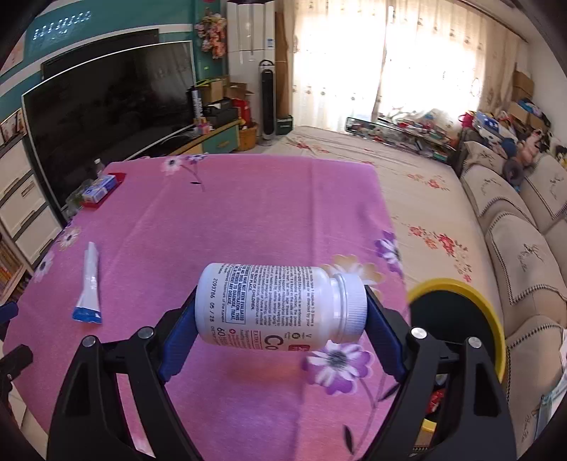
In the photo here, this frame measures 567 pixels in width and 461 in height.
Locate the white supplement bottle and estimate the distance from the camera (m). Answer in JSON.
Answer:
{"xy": [276, 307], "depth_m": 0.091}

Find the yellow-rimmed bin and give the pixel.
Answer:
(492, 312)

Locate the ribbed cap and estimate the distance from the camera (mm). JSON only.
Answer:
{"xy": [352, 305], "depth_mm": 93}

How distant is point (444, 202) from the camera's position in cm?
124.0

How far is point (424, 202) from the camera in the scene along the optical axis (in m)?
1.223

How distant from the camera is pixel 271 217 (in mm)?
295

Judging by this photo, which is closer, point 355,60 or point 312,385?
point 312,385

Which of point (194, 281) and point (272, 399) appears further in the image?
point (194, 281)

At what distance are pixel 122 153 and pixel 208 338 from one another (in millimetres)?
1712

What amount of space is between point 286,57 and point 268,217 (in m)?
2.697

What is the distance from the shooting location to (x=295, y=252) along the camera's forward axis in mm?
252

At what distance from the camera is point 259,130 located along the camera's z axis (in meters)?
2.238

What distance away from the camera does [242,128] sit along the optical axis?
2.042m

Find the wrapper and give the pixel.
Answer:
(88, 287)

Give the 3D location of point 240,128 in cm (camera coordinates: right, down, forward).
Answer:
(-42.0, -105.5, 201.9)

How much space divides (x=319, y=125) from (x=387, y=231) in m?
2.612

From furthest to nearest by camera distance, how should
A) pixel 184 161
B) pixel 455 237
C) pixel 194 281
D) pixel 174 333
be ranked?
pixel 455 237, pixel 184 161, pixel 194 281, pixel 174 333

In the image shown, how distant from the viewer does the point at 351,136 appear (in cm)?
205.6

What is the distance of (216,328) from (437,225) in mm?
1380

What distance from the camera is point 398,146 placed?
1.936 m

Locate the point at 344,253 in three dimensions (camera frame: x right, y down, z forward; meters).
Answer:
(0.075, 0.025, 0.251)
